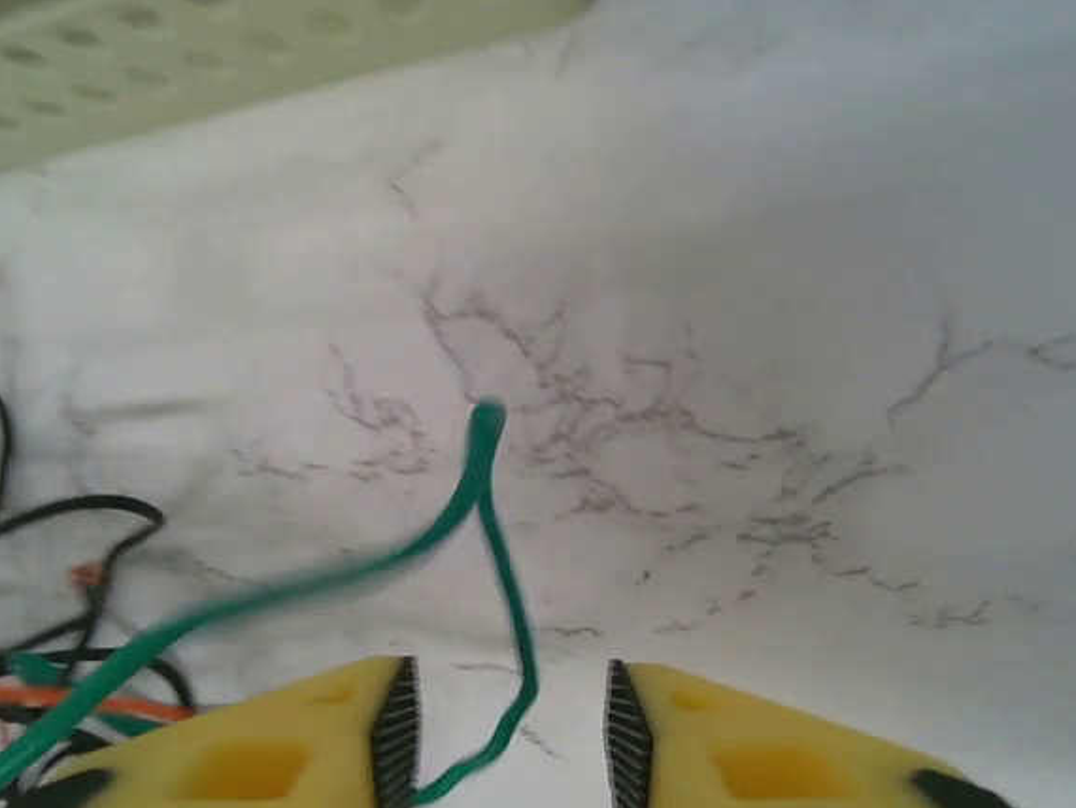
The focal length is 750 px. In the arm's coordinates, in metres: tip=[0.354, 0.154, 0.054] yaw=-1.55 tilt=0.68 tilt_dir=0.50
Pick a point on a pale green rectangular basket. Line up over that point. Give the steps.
Pale green rectangular basket: pixel (53, 53)
Spot straight below the gripper: (597, 641)
Error right in the image ~ -0.092 m
Error up in the image ~ 0.107 m
Image right, in the arm's axes = (cos(yaw), sin(yaw)) = (cos(-1.55), sin(-1.55)) = (0.021, -1.000)
Image up, in the arm's axes = (-sin(yaw), cos(yaw)) = (1.000, 0.021)
Move = error right * image right + error up * image up = -0.092 * (0.021, -1.000) + 0.107 * (1.000, 0.021) = (0.105, 0.094) m
New position = tip + move = (0.354, 0.154) + (0.105, 0.094) = (0.459, 0.248) m
Distance to move = sqrt(0.105**2 + 0.094**2) = 0.141 m
Lined up before the move (within 0.02 m)? 0.141 >= 0.02, so no
